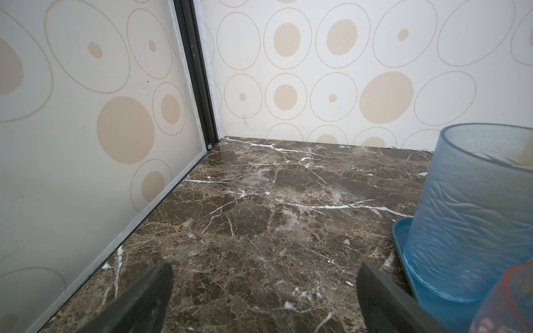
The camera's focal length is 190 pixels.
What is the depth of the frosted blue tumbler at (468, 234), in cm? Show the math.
Physical size ≈ 16.0 cm
Opposite edges: (468, 123), (468, 301)
Size in pixels = 301 − 123 = 178 px
Distance = focal length × physical size ÷ size in pixels = 190 × 16.0 ÷ 178 = 17.1 cm
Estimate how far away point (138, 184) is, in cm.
34.6
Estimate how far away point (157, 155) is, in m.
0.383
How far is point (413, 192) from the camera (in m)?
0.309
